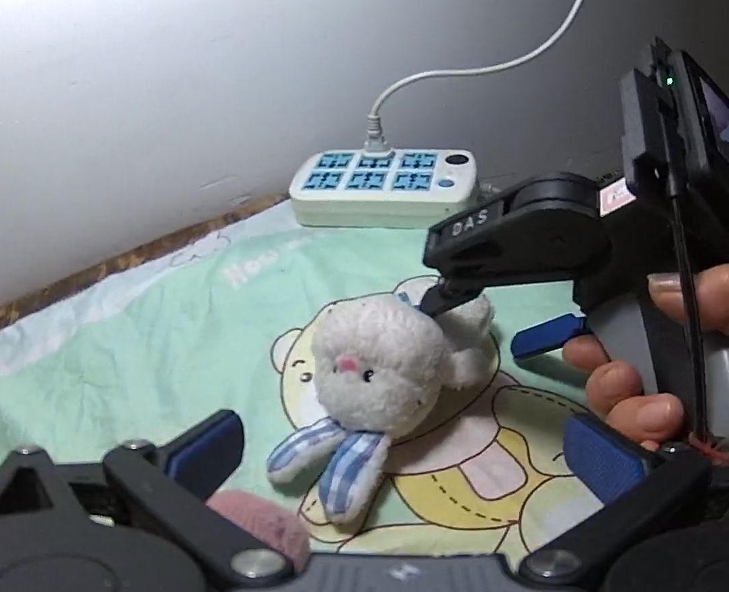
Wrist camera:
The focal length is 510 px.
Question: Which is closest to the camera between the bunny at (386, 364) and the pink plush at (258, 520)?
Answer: The pink plush.

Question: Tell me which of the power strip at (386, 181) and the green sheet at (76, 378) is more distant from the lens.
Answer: The power strip, by depth.

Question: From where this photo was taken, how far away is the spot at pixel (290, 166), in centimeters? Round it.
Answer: Estimated at 52 cm.

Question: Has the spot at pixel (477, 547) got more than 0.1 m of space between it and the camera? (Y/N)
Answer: Y

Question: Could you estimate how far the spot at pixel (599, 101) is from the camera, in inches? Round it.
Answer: About 26 in.

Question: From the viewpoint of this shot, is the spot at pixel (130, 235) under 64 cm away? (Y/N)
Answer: Y

